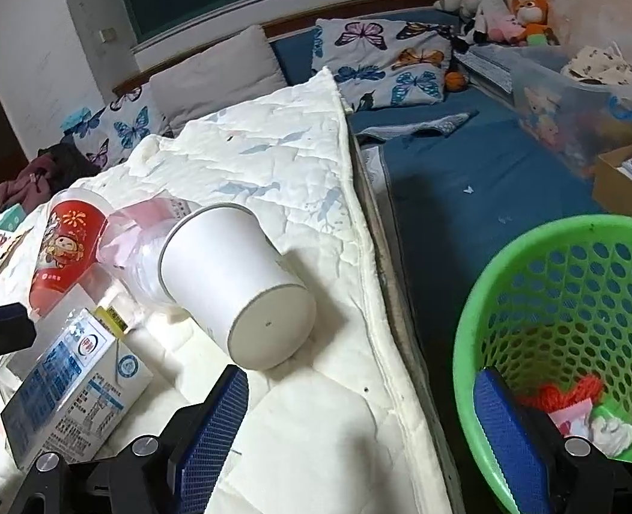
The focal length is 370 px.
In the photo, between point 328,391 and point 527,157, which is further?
point 527,157

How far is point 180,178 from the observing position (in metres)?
0.454

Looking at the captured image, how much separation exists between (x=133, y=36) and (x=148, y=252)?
2.640 metres

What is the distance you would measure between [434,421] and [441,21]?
67.19 inches

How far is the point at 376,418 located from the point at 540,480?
10.3 cm

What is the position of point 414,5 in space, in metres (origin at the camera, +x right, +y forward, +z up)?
(0.459, 1.541, 1.309)

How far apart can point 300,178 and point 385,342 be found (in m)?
0.211

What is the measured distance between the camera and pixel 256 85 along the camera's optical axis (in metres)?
1.461

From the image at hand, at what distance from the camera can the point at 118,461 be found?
6.6 cm

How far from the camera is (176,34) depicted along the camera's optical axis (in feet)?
6.560

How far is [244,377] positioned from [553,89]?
90.7cm

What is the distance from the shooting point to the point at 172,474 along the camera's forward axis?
0.067 meters

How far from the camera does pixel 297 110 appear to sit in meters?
0.506

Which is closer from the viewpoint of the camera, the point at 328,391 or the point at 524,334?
the point at 328,391

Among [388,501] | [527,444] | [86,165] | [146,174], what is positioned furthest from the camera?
[86,165]

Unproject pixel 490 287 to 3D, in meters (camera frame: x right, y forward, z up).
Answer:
(0.117, 0.230, -0.020)

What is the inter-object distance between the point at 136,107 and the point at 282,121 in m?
1.430

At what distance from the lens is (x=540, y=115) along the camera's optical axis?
2.556 ft

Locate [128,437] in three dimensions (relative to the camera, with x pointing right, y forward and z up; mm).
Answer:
(-114, 181, -103)

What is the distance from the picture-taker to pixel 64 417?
156 millimetres

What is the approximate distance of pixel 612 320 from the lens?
0.276 meters

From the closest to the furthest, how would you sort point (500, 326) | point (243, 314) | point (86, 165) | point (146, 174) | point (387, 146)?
point (243, 314)
point (500, 326)
point (146, 174)
point (387, 146)
point (86, 165)

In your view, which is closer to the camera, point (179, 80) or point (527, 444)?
point (527, 444)
